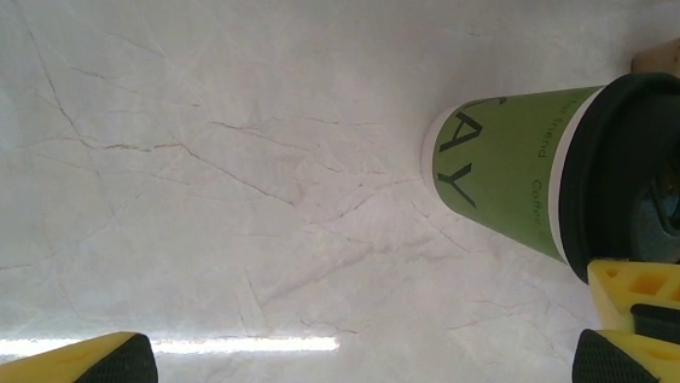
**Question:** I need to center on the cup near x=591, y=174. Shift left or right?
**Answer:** Right, no doubt.

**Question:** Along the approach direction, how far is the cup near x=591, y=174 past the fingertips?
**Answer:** Roughly 83 mm ahead of the tips.

